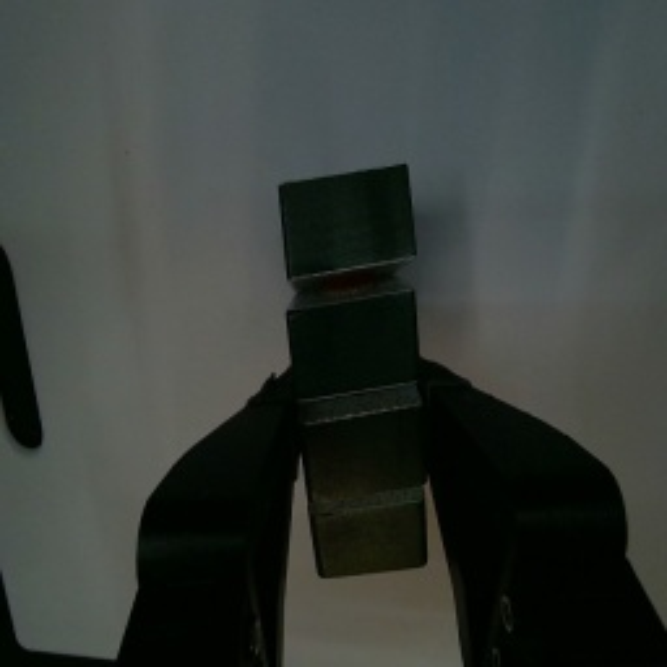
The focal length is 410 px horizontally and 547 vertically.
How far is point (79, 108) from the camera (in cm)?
17.5
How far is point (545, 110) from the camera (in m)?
0.146
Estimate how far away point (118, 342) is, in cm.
19.4
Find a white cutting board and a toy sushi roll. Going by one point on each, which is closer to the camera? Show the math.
White cutting board: at (157, 186), depth: about 17.6 cm
Toy sushi roll: at (353, 233), depth: about 10.7 cm
Comparison: 10.7 < 17.6
Closer: toy sushi roll
